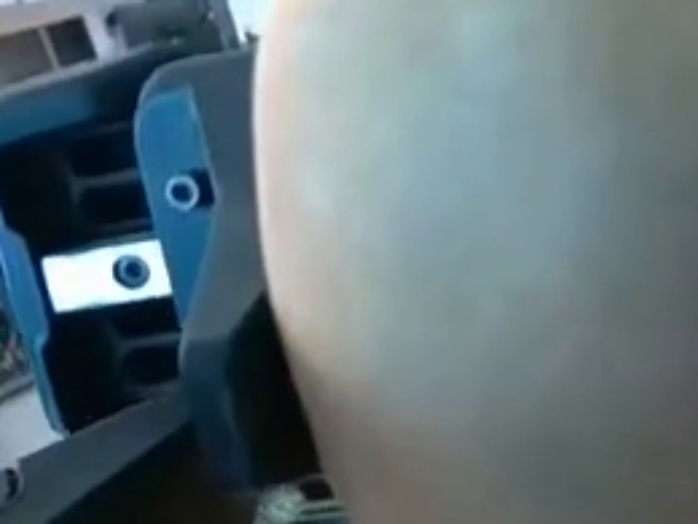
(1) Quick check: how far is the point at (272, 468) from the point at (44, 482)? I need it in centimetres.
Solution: 1.9 cm
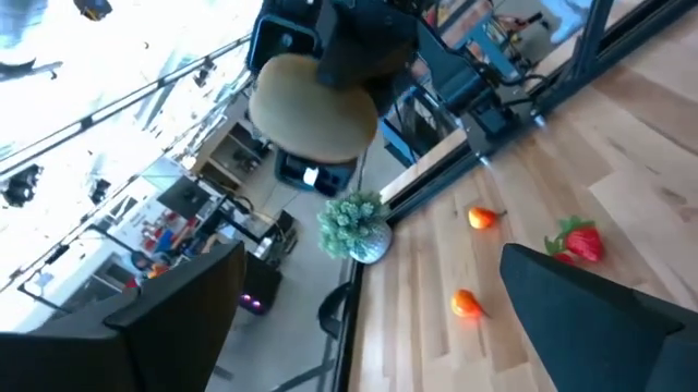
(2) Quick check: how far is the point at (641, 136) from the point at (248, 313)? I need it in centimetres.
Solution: 429.4 cm
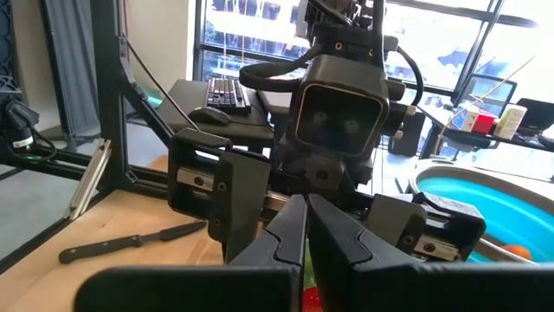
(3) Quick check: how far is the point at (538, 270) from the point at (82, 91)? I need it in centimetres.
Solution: 299.4 cm
